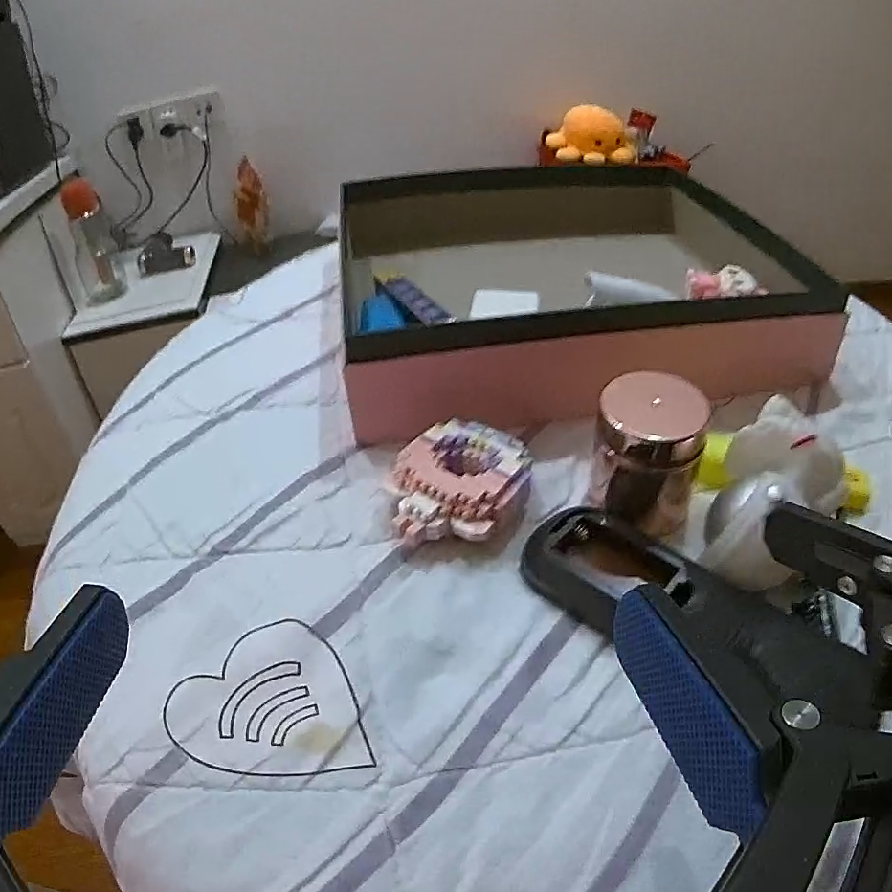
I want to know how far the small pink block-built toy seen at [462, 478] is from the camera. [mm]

Approximately 222 millimeters.

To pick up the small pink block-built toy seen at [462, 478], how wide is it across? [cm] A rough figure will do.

Roughly 6 centimeters.

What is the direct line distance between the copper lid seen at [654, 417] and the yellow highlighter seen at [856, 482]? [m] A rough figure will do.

roughly 0.12 meters

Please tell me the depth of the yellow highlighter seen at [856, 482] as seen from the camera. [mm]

Close to 198 millimeters.

